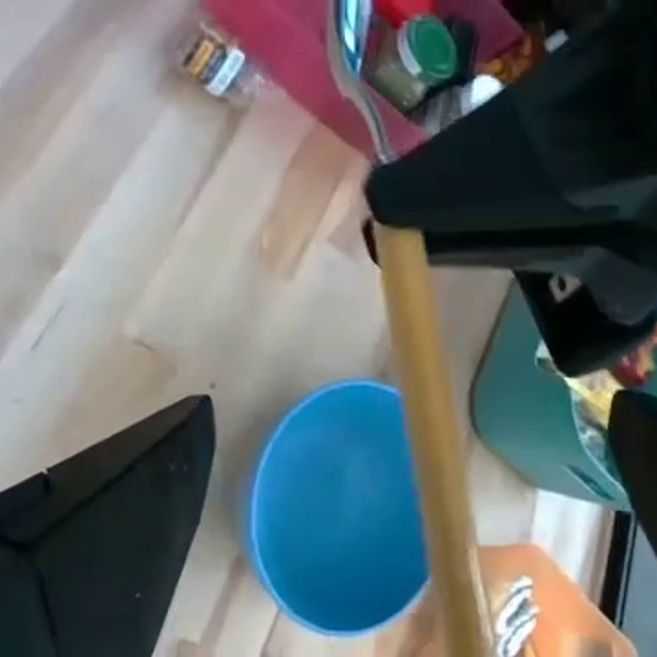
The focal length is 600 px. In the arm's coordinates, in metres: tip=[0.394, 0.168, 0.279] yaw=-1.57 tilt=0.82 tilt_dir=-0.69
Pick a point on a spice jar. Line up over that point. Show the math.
Spice jar: at (413, 64)
Where the gripper would land: (409, 427)
Gap right in the picture ≈ 0.147 m
Gap up in the picture ≈ 0.258 m
Picture right, in the arm's axes = (cos(yaw), sin(yaw)) = (cos(-1.57), sin(-1.57)) = (0.001, -1.000)
Picture up, in the arm's axes = (-sin(yaw), cos(yaw)) = (1.000, 0.001)
Move = gap right × picture right + gap up × picture up = 0.147 × (0.001, -1.000) + 0.258 × (1.000, 0.001) = (0.258, -0.147) m
New position = tip + move = (0.394, 0.168) + (0.258, -0.147) = (0.652, 0.021) m
Distance to move = √(0.258² + (-0.147)²) = 0.297 m
Lined up before moving (within 0.02 m)? 0.297 ≥ 0.02, so no
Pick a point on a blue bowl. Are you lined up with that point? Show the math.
Blue bowl: at (334, 550)
Where the gripper would land: (409, 427)
Gap right in the picture ≈ 0.154 m (measured in the arm's xy plane; from this camera angle, the point appears left of the landing spot)
Gap up in the picture ≈ -0.060 m
Picture right, in the arm's axes = (cos(yaw), sin(yaw)) = (cos(-1.57), sin(-1.57)) = (0.001, -1.000)
Picture up, in the arm's axes = (-sin(yaw), cos(yaw)) = (1.000, 0.001)
Move = gap right × picture right + gap up × picture up = 0.154 × (0.001, -1.000) + (-0.060) × (1.000, 0.001) = (-0.060, -0.154) m
New position = tip + move = (0.394, 0.168) + (-0.060, -0.154) = (0.334, 0.014) m
Distance to move = √((-0.060)² + (-0.154)²) = 0.165 m
Lined up (within 0.02 m)? 0.165 ≥ 0.02, so no
